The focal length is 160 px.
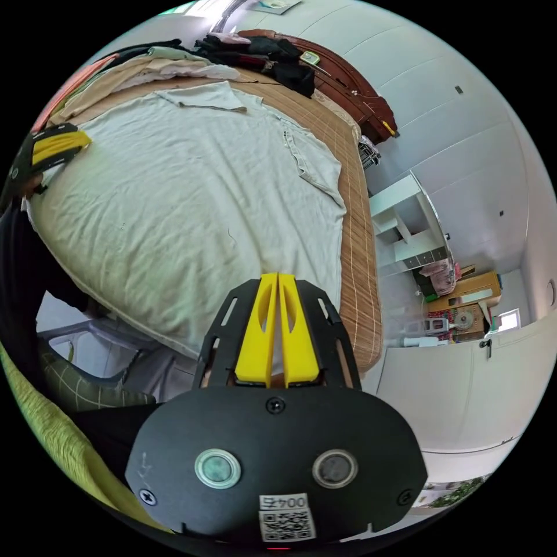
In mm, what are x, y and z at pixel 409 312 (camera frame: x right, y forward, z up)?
(2095, 2091, -477)

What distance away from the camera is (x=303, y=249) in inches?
8.74

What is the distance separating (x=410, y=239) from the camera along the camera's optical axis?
74.55 inches

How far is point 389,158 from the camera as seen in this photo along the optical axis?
1.452 metres

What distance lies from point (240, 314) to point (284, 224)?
176 millimetres

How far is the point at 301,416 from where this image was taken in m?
0.041

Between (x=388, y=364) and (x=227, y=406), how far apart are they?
1.782m

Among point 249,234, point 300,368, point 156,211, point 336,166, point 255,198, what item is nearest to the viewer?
point 300,368

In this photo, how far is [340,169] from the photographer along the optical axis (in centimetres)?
46.3

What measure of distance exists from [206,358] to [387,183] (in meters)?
2.795

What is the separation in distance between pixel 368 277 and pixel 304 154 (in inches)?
14.04

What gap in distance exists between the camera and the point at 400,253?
2002 millimetres

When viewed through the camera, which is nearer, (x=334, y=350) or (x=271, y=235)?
(x=334, y=350)

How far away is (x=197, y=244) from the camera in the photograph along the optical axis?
0.478ft

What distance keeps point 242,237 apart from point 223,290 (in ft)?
0.217

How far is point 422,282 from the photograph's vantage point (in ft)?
7.819

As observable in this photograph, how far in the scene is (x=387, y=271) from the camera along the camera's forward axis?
1.840 m

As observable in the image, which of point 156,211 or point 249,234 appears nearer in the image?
point 156,211

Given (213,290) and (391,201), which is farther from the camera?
(391,201)

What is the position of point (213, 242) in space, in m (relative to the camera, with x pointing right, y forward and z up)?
(-0.068, 0.155, 0.041)

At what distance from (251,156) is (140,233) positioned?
0.800 feet

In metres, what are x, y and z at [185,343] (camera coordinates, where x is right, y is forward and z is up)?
(-0.093, 0.138, -0.060)

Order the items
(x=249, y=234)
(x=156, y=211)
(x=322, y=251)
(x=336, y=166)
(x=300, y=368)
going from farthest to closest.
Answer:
(x=336, y=166), (x=322, y=251), (x=249, y=234), (x=156, y=211), (x=300, y=368)
